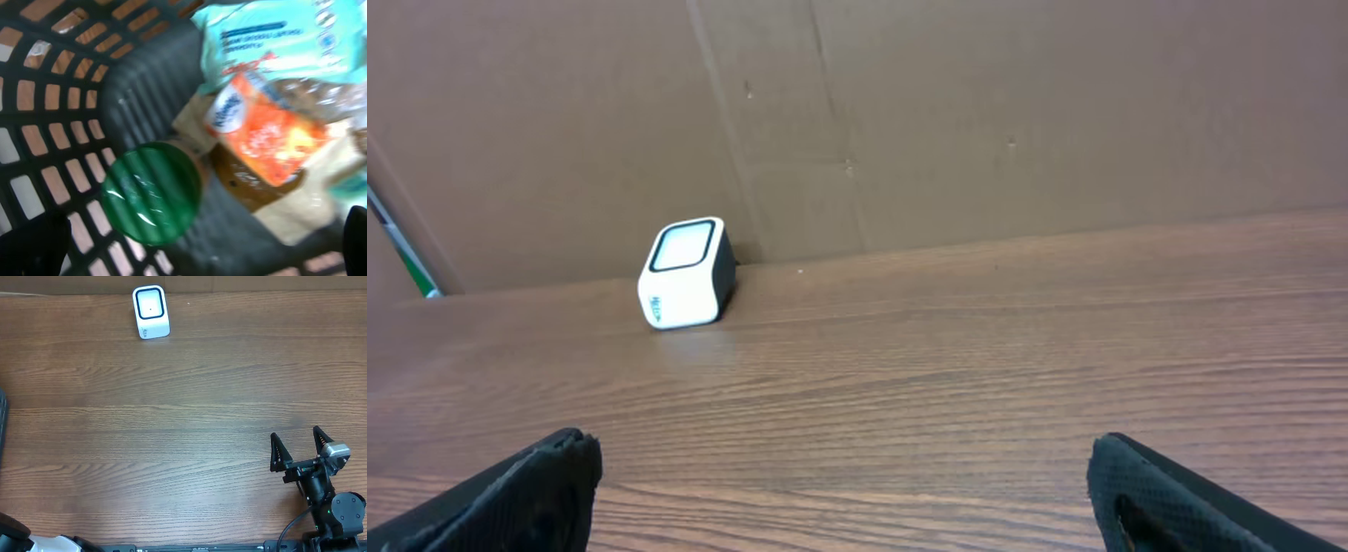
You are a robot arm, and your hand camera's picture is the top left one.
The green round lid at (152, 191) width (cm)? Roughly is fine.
About 6 centimetres.
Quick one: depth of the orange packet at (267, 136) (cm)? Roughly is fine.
About 18 centimetres.
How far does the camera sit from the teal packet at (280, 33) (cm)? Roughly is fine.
About 19 centimetres.
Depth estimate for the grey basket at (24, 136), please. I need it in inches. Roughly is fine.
About 7 inches.
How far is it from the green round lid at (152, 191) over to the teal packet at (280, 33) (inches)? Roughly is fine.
About 6 inches.
